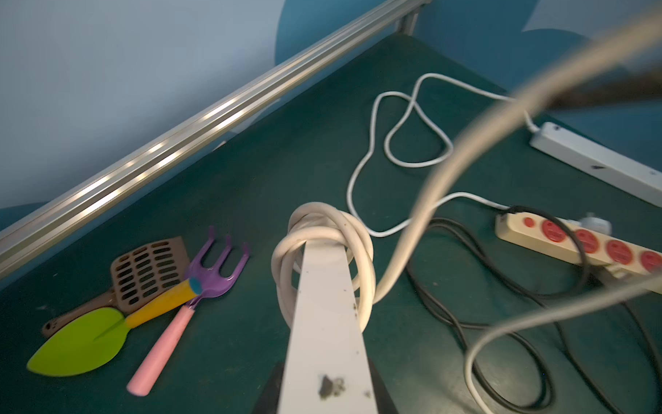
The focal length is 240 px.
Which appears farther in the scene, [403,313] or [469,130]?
[469,130]

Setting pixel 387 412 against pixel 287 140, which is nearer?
pixel 387 412

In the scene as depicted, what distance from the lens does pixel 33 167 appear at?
0.272 m

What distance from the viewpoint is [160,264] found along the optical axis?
32.5 centimetres

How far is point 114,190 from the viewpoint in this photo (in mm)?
311

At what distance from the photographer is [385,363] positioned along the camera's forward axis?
0.302 meters

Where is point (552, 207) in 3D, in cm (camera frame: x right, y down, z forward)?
(37.3, 0.3, 43.1)

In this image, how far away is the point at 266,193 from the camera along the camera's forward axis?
1.328 ft

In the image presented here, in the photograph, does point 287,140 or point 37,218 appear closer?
point 37,218

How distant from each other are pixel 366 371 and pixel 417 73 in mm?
625

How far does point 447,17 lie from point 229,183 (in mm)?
599

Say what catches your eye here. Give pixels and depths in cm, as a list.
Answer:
- green toy spade (79,344): 27.4 cm
- brown slotted scoop (147,272): 31.8 cm
- white power strip (328,329): 7.5 cm
- purple toy rake (215,272): 33.1 cm

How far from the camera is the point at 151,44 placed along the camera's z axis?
0.985 feet

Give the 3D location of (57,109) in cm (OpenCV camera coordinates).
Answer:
(-30.1, -10.1, 26.4)

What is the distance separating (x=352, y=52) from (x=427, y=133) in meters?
0.249

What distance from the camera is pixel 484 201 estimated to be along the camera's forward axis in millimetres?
422

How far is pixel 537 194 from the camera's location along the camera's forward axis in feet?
1.446

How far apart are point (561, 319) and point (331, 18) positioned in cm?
58.9
